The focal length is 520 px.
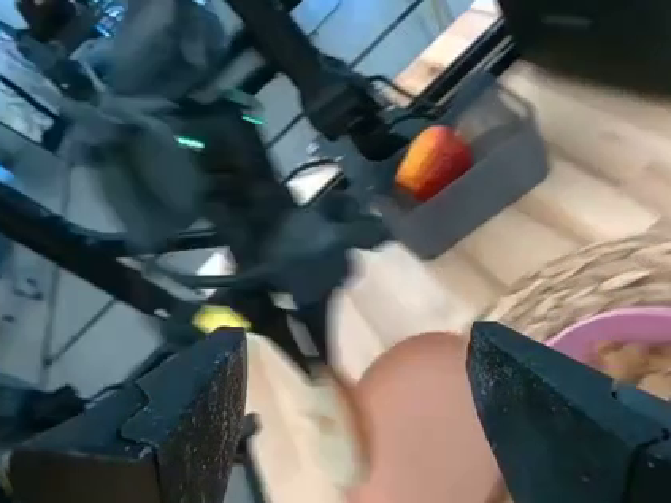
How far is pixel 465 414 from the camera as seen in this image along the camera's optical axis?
450 millimetres

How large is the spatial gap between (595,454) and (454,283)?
0.49 m

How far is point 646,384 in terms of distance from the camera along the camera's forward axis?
341mm

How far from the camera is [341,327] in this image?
616 millimetres

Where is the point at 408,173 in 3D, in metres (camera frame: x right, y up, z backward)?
(0.083, 0.089, -0.596)

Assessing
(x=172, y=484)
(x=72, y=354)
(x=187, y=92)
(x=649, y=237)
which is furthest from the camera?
(x=72, y=354)

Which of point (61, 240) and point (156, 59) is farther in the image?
point (61, 240)

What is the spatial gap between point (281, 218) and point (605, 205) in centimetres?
33.8

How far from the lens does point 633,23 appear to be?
46.9 cm

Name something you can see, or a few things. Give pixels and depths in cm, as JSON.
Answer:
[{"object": "red apple", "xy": [435, 161], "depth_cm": 58.0}]

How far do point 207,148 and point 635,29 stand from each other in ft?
1.37

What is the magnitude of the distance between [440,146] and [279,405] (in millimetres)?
350

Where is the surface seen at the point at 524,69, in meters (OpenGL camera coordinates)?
(0.244, 0.237, -0.675)

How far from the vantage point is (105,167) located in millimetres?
263

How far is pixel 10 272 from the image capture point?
3693 millimetres

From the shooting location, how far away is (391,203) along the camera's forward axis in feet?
2.08

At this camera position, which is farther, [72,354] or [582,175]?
[72,354]

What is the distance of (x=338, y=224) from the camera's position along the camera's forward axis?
320 millimetres
